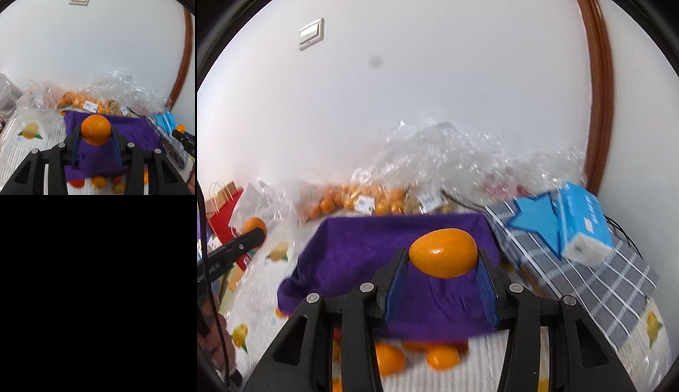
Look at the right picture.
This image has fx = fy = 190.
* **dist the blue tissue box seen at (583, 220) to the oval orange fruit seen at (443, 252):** 24.8cm
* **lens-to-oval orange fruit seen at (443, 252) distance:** 9.7cm
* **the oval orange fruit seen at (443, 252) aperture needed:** 4.0cm
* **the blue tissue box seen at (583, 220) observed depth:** 22.1cm
